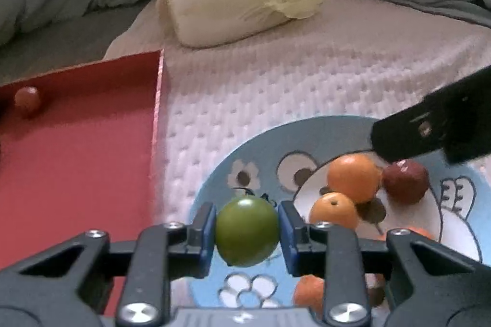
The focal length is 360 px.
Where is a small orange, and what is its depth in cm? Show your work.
Position in the image: (354, 175)
Opposite edges: (331, 162), (378, 189)
Size in pixels = √((378 − 331)² + (189 − 162)²) = 54 px
Real size ≈ 3.6 cm
Depth = focal length × real size ÷ size in pixels = 360 × 3.6 ÷ 54 = 24.0 cm
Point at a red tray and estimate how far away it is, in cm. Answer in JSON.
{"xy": [77, 167], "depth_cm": 26.4}
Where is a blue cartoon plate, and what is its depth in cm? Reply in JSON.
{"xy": [285, 163], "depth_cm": 25.4}
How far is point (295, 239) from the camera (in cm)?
11.0
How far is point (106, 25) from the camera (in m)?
0.472
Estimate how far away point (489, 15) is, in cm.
42.8
